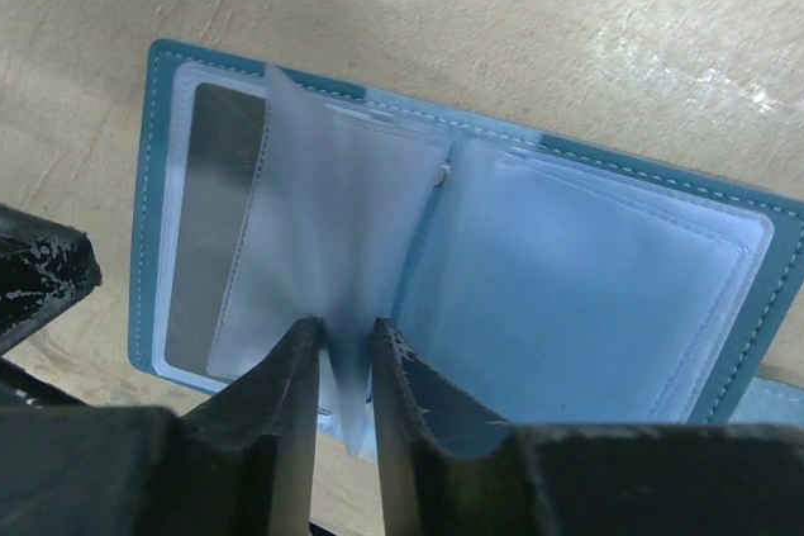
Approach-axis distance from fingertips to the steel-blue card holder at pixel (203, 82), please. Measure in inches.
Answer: 1.8 in
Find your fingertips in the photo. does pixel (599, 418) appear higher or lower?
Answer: Lower
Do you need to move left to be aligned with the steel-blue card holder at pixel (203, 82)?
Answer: Yes
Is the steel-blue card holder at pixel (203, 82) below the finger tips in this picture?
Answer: No
